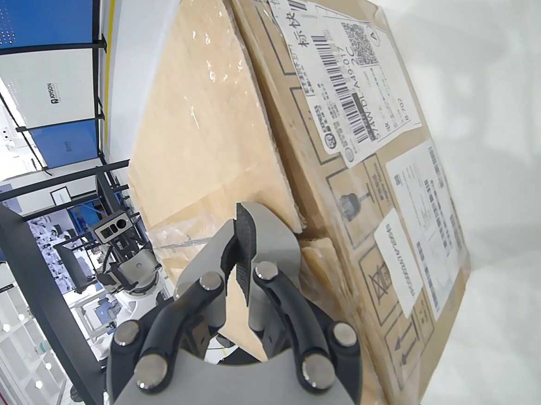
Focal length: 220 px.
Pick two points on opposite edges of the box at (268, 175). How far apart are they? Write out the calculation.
True size ≈ 28.4 cm
Edges: (141, 126), (465, 251)
Apparent size = √((465 − 141)² + (251 − 126)²) = 347 px
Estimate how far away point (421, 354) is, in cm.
11.7
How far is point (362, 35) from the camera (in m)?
0.131
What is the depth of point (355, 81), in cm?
11.7
